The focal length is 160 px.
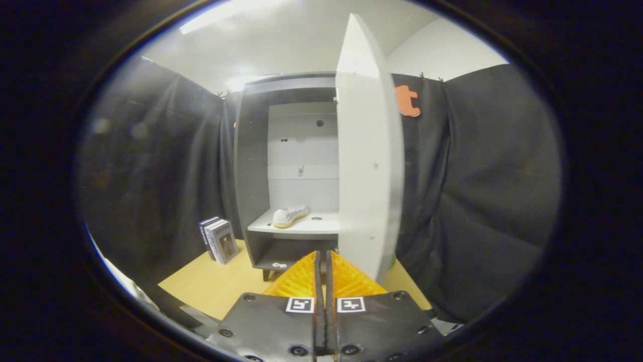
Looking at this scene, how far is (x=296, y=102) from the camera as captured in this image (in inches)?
27.61

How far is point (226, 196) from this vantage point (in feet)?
3.21

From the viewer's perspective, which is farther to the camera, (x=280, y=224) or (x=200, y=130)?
(x=200, y=130)

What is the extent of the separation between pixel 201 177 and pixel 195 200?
0.18 metres

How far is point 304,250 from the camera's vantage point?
691 millimetres

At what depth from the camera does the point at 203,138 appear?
838 mm

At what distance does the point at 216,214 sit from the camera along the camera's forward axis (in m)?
0.94

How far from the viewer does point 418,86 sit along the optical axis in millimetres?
769

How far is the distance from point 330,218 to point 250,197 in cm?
32.4

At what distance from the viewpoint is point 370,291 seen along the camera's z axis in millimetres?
76

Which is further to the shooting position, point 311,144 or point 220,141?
point 220,141

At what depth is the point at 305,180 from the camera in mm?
786

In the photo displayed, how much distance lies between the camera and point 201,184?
0.84 m

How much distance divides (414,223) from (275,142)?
104.4cm

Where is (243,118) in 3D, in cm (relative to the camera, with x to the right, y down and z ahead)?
(-28.0, -26.7, 46.2)

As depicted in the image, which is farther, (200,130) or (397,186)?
(200,130)

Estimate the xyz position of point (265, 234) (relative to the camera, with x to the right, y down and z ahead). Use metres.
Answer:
(-0.278, 0.247, 0.693)

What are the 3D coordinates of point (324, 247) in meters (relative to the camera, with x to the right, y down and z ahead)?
(-0.008, 0.319, 0.725)

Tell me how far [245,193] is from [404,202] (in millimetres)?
893

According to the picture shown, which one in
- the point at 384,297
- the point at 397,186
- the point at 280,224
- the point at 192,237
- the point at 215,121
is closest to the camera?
the point at 384,297

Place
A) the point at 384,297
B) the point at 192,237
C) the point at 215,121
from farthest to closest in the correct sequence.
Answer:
the point at 215,121, the point at 192,237, the point at 384,297

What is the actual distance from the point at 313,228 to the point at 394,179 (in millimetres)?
447

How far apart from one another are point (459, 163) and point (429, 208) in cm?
40.1
